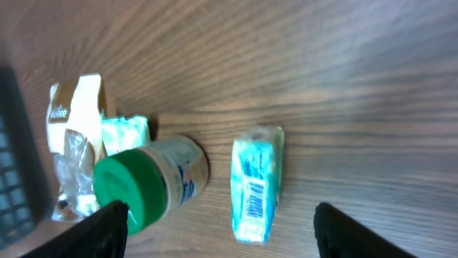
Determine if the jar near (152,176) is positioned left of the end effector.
Yes.

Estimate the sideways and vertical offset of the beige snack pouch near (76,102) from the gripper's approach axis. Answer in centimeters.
20.1 left / 2.6 down

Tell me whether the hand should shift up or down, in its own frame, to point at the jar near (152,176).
down

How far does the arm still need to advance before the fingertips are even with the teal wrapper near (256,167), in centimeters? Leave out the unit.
5.5

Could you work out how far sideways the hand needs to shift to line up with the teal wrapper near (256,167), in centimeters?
1.9 right

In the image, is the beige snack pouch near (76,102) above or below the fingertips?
Above.

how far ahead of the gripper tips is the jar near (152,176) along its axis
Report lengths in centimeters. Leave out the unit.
7.4

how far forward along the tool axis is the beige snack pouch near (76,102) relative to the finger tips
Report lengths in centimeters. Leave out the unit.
21.9

